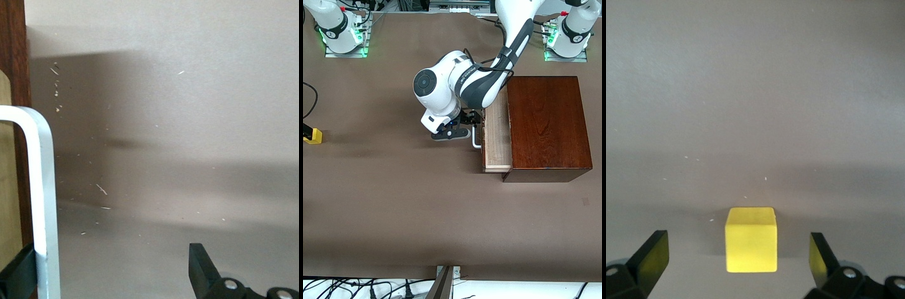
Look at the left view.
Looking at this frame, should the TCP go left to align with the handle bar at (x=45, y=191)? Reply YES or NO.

YES.

